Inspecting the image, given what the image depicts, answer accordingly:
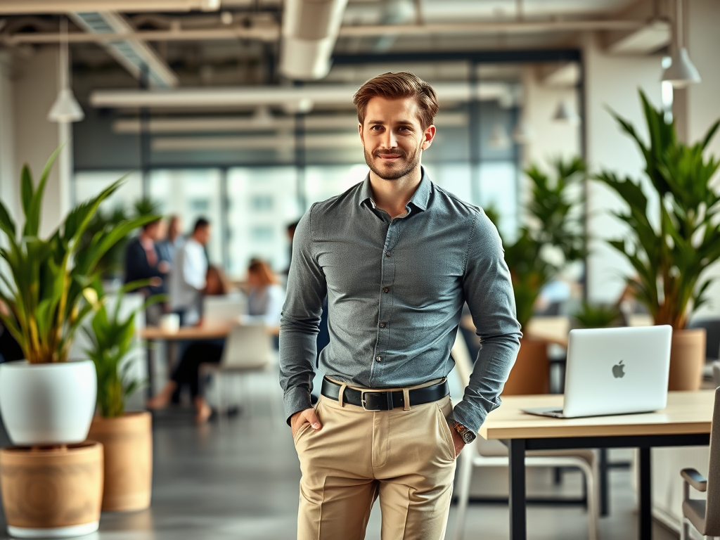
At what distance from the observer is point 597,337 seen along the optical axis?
2982mm

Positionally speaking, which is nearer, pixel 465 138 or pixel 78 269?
pixel 78 269

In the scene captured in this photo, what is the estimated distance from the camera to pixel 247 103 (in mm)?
11047

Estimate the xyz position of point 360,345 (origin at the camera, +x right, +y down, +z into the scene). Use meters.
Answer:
(0.00, 0.18, 2.17)

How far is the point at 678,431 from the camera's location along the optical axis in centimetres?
298

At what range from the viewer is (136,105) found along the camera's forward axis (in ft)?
37.4

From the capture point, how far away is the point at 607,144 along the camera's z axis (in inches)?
414

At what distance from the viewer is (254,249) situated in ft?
41.2

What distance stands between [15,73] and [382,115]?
35.1 ft

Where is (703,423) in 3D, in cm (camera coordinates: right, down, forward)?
(113, 51, 300)

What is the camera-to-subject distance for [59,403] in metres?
4.20

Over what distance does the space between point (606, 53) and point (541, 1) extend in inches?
50.5

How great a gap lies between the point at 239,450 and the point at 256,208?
650 cm

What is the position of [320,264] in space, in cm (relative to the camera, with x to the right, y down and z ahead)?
(-10, -1, 224)

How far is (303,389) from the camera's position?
230cm

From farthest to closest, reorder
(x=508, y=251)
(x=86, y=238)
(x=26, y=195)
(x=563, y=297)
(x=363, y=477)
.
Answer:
(x=86, y=238), (x=563, y=297), (x=508, y=251), (x=26, y=195), (x=363, y=477)

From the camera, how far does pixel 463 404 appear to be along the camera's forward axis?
2186mm

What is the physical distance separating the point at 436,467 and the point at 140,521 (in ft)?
9.43

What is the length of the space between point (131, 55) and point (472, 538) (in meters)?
7.71

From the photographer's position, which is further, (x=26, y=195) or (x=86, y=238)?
(x=86, y=238)

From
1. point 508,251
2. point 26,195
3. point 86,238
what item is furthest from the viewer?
point 86,238

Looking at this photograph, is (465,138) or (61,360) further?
(465,138)

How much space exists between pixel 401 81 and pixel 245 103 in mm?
8942
